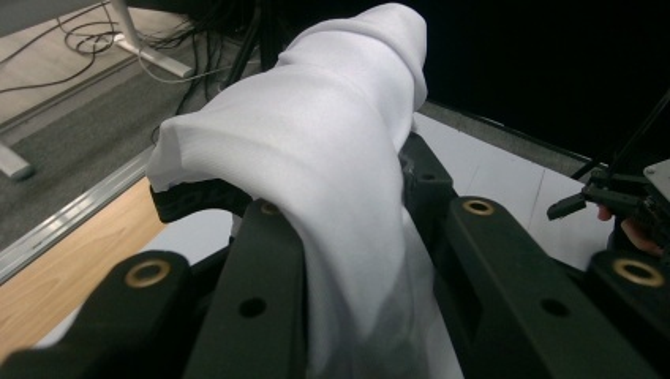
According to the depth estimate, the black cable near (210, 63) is 1.783 meters from the camera.
